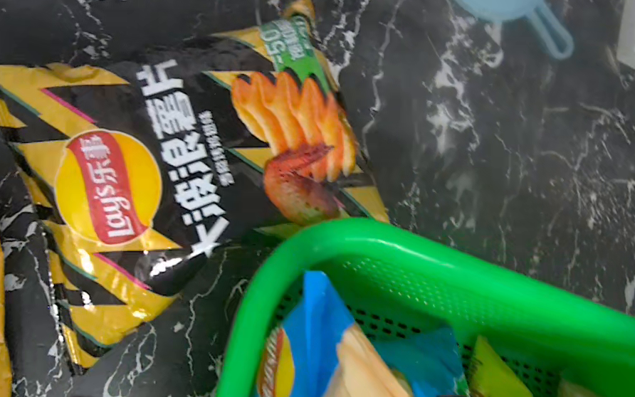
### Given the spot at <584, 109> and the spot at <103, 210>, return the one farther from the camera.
The spot at <584, 109>

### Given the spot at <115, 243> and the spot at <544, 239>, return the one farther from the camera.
The spot at <544, 239>

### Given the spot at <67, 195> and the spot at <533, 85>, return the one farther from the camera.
The spot at <533, 85>

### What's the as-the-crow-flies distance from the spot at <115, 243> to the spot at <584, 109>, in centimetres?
Approximately 41.2 centimeters

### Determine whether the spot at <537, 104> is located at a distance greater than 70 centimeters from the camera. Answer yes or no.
No

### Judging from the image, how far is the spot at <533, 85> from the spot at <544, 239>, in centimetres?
Approximately 12.5 centimeters

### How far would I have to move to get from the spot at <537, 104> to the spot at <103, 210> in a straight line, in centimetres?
Approximately 36.5 centimeters

